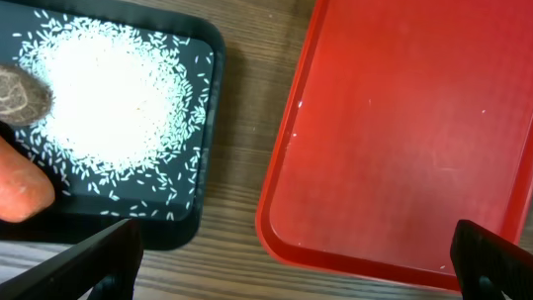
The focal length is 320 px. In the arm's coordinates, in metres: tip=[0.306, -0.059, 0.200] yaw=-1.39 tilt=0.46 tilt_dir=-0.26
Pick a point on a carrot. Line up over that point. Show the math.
Carrot: pixel (12, 176)
Going straight down, the gripper lands at: (250, 148)
Offset right in the picture ~ -0.175 m
Offset up in the picture ~ -0.015 m
Picture right, in the arm's axes = (cos(yaw), sin(yaw)) = (cos(-1.39), sin(-1.39)) = (0.180, -0.984)
Picture up, in the arm's axes = (-sin(yaw), cos(yaw)) = (0.984, 0.180)
Move = offset right * picture right + offset up * picture up = -0.175 * (0.180, -0.984) + (-0.015) * (0.984, 0.180) = (-0.046, 0.169) m
New position = tip + move = (0.306, -0.059) + (-0.046, 0.169) = (0.260, 0.110) m
Distance to move = sqrt((-0.046)**2 + 0.169**2) = 0.175 m
Already lined up (within 0.02 m)? 0.175 >= 0.02, so no
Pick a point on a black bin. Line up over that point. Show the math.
Black bin: pixel (195, 211)
Going straight down, the gripper lands at: (250, 148)
Offset right in the picture ~ -0.049 m
Offset up in the picture ~ -0.054 m
Picture right, in the arm's axes = (cos(yaw), sin(yaw)) = (cos(-1.39), sin(-1.39)) = (0.180, -0.984)
Picture up, in the arm's axes = (-sin(yaw), cos(yaw)) = (0.984, 0.180)
Move = offset right * picture right + offset up * picture up = -0.049 * (0.180, -0.984) + (-0.054) * (0.984, 0.180) = (-0.062, 0.038) m
New position = tip + move = (0.306, -0.059) + (-0.062, 0.038) = (0.244, -0.021) m
Distance to move = sqrt((-0.062)**2 + 0.038**2) = 0.073 m
Already lined up (within 0.02 m)? 0.073 >= 0.02, so no
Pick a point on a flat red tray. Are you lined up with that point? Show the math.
Flat red tray: pixel (427, 92)
Going straight down, the gripper lands at: (250, 148)
Offset right in the picture ~ 0.185 m
Offset up in the picture ~ 0.057 m
Picture right, in the arm's axes = (cos(yaw), sin(yaw)) = (cos(-1.39), sin(-1.39)) = (0.180, -0.984)
Picture up, in the arm's axes = (-sin(yaw), cos(yaw)) = (0.984, 0.180)
Move = offset right * picture right + offset up * picture up = 0.185 * (0.180, -0.984) + 0.057 * (0.984, 0.180) = (0.089, -0.172) m
New position = tip + move = (0.306, -0.059) + (0.089, -0.172) = (0.395, -0.231) m
Distance to move = sqrt(0.089**2 + (-0.172)**2) = 0.194 m
Lined up (within 0.02 m)? 0.194 >= 0.02, so no
